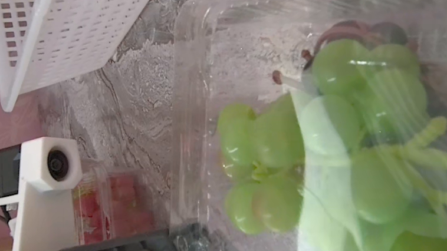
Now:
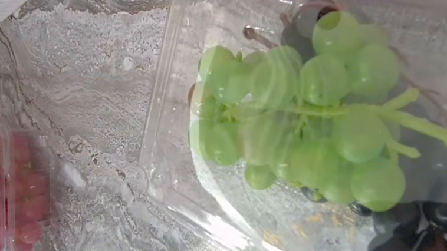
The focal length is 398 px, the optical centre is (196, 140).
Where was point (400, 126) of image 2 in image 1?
moved
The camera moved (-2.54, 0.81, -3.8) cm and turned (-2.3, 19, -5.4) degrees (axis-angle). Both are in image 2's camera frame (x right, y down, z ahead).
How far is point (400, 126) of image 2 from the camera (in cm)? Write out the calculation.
Match in image 1: it moved, so can't triangulate
Estimated depth ≈ 14.5 cm
